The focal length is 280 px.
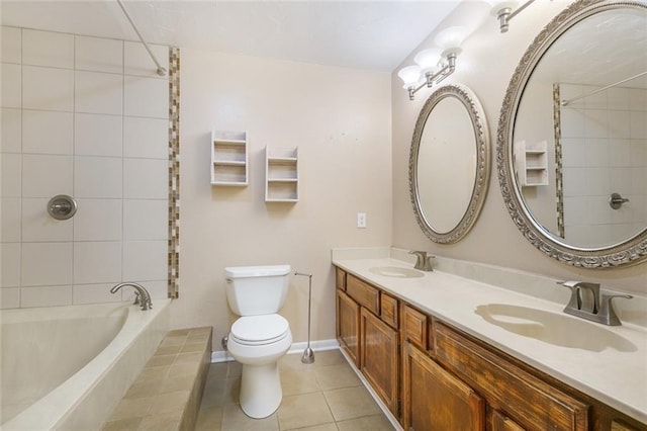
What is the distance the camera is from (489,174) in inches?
57.7

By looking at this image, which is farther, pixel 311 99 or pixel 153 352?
pixel 311 99

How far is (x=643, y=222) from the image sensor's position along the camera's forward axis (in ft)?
2.90

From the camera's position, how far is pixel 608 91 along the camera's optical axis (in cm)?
100

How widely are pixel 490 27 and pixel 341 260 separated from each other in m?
1.78

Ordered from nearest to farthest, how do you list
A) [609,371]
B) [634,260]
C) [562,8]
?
1. [609,371]
2. [634,260]
3. [562,8]

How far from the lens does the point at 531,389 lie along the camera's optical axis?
0.73 m

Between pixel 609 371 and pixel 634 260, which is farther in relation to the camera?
pixel 634 260

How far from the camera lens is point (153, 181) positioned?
2.05 meters

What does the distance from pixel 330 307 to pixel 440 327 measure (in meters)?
1.40

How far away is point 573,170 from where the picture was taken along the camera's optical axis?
110cm

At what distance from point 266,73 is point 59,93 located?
1.44m

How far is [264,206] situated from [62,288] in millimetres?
1481

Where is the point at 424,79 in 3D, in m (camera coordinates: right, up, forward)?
(0.72, 0.97, 1.98)

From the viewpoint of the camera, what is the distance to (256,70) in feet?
7.32

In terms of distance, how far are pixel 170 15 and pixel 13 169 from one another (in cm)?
146

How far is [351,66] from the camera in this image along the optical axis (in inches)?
93.7

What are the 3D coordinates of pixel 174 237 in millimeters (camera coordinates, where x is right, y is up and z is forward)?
(-1120, -163, 2078)

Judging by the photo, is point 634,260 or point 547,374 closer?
point 547,374

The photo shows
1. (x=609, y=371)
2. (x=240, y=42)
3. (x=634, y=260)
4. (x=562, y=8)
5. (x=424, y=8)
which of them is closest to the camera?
(x=609, y=371)

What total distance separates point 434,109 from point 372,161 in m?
0.69

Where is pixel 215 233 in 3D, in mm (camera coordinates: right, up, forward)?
(-831, -137, 2137)

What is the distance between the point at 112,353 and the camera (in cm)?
131
